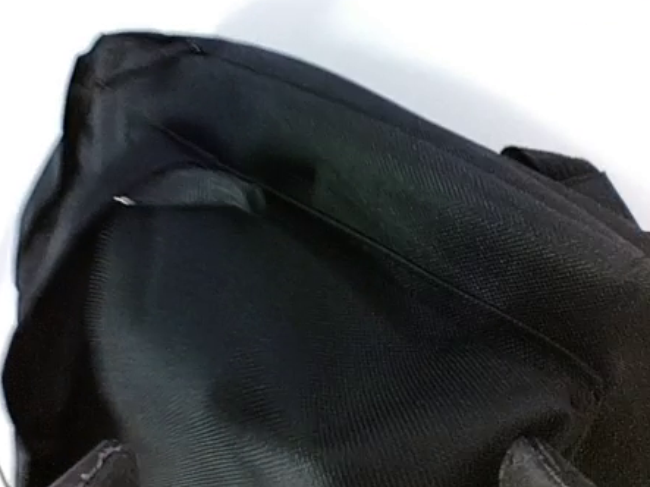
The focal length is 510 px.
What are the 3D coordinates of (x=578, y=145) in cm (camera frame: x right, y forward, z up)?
(11.1, 20.0, 4.2)

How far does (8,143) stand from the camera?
590 mm

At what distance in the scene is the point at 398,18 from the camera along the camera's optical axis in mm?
264

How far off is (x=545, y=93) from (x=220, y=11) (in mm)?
259

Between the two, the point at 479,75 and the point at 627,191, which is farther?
the point at 479,75

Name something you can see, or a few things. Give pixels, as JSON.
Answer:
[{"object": "bag", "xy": [351, 361]}]

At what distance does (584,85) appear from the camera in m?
0.201

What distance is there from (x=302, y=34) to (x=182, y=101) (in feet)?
0.481

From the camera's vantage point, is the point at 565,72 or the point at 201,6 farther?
the point at 201,6

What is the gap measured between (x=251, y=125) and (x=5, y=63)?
60.3cm

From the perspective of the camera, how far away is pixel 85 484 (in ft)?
0.245

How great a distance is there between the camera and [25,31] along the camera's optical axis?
557mm

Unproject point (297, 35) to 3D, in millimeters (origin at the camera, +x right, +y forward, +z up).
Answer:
(-18, 305, 133)

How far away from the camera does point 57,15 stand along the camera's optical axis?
0.575 m

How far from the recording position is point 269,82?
16.4 cm

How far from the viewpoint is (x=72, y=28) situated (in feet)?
1.735

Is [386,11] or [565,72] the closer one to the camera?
[565,72]

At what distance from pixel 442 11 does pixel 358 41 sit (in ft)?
0.174
